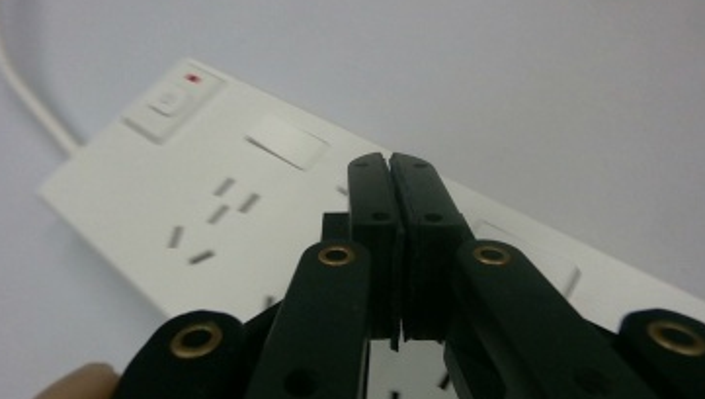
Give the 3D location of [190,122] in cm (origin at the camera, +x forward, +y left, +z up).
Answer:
(17.3, 6.6, 3.1)

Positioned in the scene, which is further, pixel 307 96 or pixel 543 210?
pixel 307 96

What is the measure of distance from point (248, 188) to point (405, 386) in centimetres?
8.4

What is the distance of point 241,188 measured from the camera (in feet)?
0.493

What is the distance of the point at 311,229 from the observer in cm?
13.6

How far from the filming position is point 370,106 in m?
0.192

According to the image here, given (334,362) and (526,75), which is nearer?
(334,362)

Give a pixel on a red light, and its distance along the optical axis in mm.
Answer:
(194, 79), 185 mm

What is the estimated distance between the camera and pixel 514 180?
157mm

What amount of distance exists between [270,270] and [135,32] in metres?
0.211

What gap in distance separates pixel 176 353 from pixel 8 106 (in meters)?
0.266

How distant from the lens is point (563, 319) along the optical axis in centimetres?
6.1

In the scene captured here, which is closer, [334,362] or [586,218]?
[334,362]

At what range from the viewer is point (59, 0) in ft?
0.995

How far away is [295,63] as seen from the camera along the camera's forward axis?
21.8cm

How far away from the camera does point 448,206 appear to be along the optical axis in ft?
0.301

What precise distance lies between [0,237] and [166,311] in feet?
0.401

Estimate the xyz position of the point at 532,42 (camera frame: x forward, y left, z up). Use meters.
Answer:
(0.194, -0.082, 0.072)
